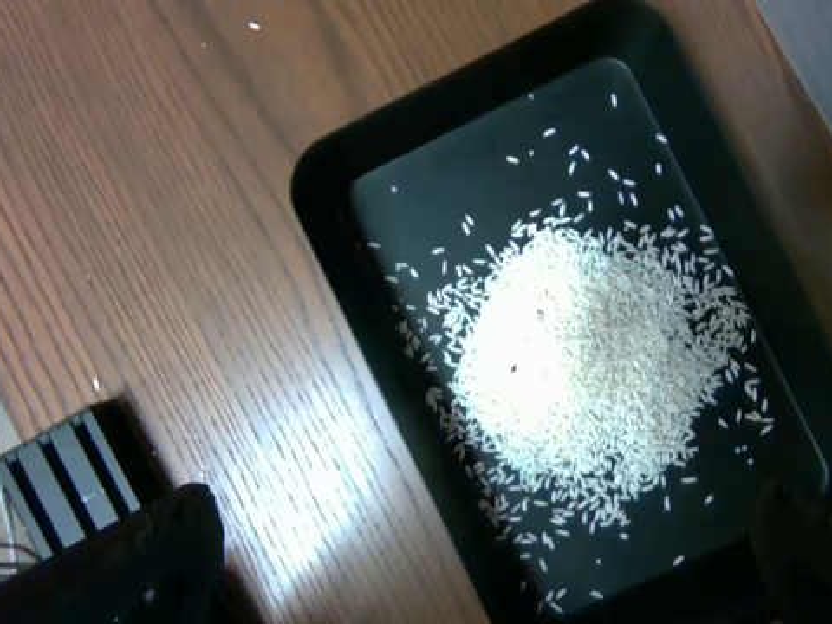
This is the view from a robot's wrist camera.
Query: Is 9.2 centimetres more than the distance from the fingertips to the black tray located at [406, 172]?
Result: Nope
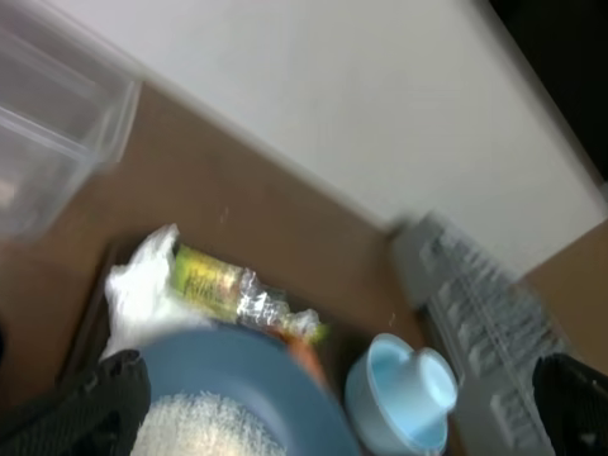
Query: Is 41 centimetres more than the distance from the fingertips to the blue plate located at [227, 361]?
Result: Yep
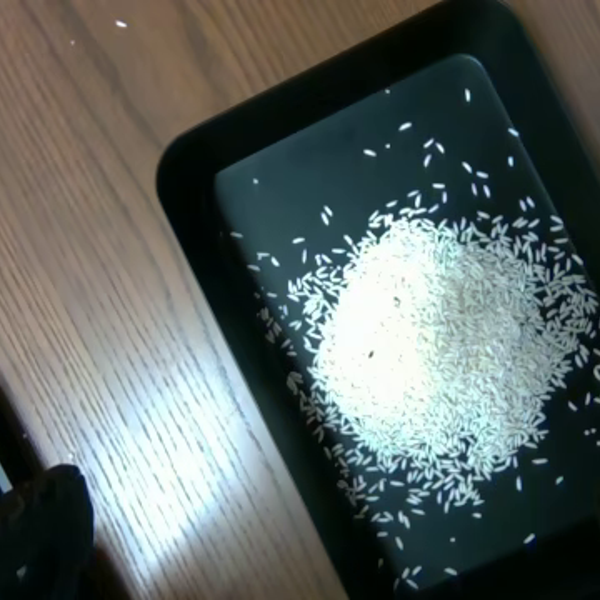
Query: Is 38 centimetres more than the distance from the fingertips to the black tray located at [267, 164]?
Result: Yep
